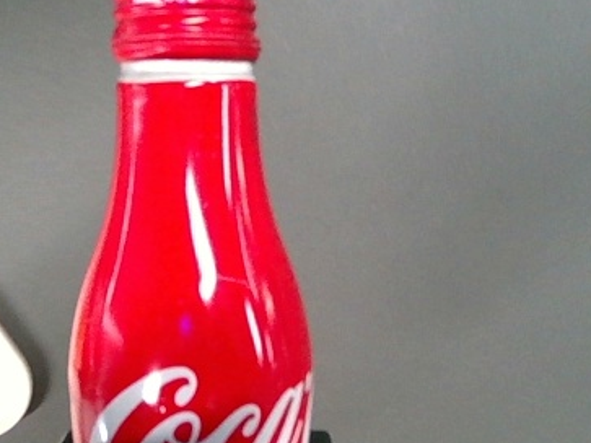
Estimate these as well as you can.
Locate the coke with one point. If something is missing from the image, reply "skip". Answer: 194,346
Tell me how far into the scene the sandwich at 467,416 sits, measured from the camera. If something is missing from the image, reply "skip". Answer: skip
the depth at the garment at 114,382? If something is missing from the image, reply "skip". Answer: skip
